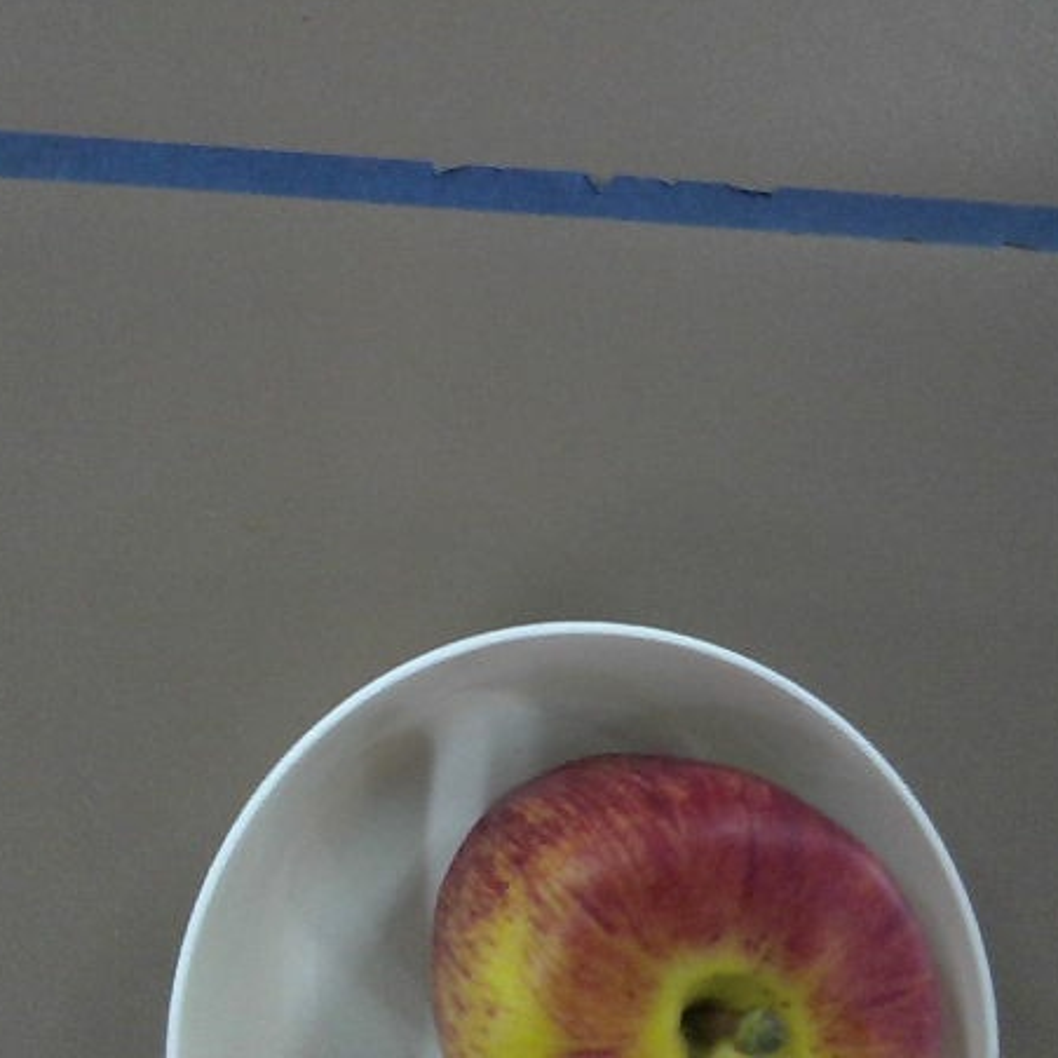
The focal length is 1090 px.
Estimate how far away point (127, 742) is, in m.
0.204
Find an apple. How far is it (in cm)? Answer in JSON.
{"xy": [643, 906], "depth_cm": 16.0}
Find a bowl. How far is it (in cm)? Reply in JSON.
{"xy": [308, 930], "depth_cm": 18.7}
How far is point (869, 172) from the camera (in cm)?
22.4
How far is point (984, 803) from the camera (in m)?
0.208
